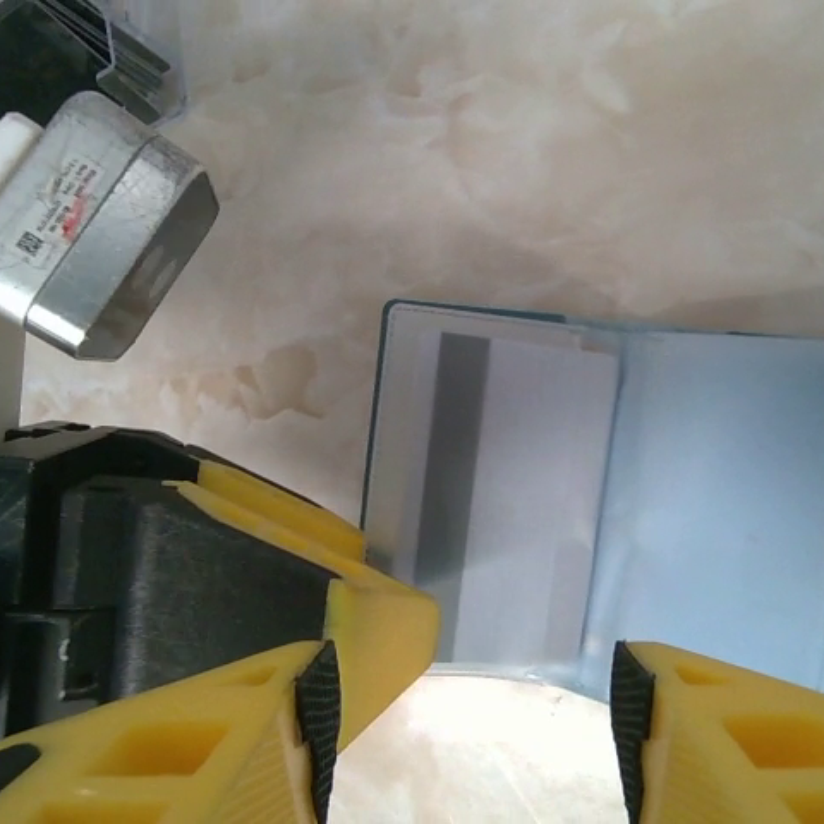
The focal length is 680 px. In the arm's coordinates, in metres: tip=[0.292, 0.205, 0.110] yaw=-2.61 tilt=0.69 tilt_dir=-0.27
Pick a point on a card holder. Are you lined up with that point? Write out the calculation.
Card holder: pixel (781, 498)
Going straight down, the gripper lands at: (650, 564)
Gap right in the image ≈ 0.032 m
Gap up in the image ≈ 0.018 m
Image right, in the arm's axes = (cos(yaw), sin(yaw)) = (cos(-2.61), sin(-2.61)) = (-0.862, -0.507)
Image up, in the arm's axes = (-sin(yaw), cos(yaw)) = (0.507, -0.862)
Move = gap right × image right + gap up × image up = 0.032 × (-0.862, -0.507) + 0.018 × (0.507, -0.862) = (-0.018, -0.032) m
New position = tip + move = (0.292, 0.205) + (-0.018, -0.032) = (0.274, 0.173) m
Length of the move = √((-0.018)² + (-0.032)²) = 0.037 m
Lined up (within 0.02 m)? 0.037 ≥ 0.02, so no
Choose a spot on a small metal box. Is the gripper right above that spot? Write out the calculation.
Small metal box: pixel (86, 225)
Going straight down, the gripper lands at: (650, 564)
Gap right in the image ≈ -0.064 m
Gap up in the image ≈ 0.068 m
Image right, in the arm's axes = (cos(yaw), sin(yaw)) = (cos(-2.61), sin(-2.61)) = (-0.862, -0.507)
Image up, in the arm's axes = (-sin(yaw), cos(yaw)) = (0.507, -0.862)
Move = gap right × image right + gap up × image up = -0.064 × (-0.862, -0.507) + 0.068 × (0.507, -0.862) = (0.090, -0.026) m
New position = tip + move = (0.292, 0.205) + (0.090, -0.026) = (0.382, 0.179) m
Length of the move = √(0.090² + (-0.026)²) = 0.094 m
Lined up (within 0.02 m)? 0.094 ≥ 0.02, so no
